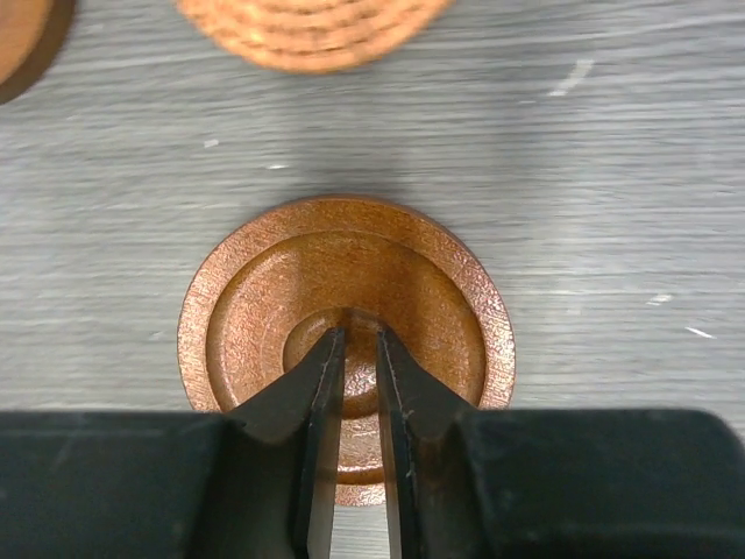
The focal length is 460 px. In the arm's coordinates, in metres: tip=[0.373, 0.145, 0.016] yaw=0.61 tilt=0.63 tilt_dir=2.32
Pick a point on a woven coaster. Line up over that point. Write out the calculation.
Woven coaster: pixel (291, 35)
Spot straight below the gripper: (359, 339)
Offset right in the picture ≈ -0.018 m
Offset up in the picture ≈ 0.089 m
Picture right, in the arm's axes = (cos(yaw), sin(yaw)) = (cos(0.61), sin(0.61)) = (0.820, 0.573)
Picture up, in the arm's axes = (-sin(yaw), cos(yaw)) = (-0.573, 0.820)
Move = offset right × picture right + offset up × picture up = -0.018 × (0.820, 0.573) + 0.089 × (-0.573, 0.820) = (-0.066, 0.063) m
Goal = tip + move = (0.373, 0.145) + (-0.066, 0.063) = (0.307, 0.208) m
Length of the move = √((-0.066)² + 0.063²) = 0.091 m
Lined up before the move (within 0.02 m)? 0.091 ≥ 0.02, so no
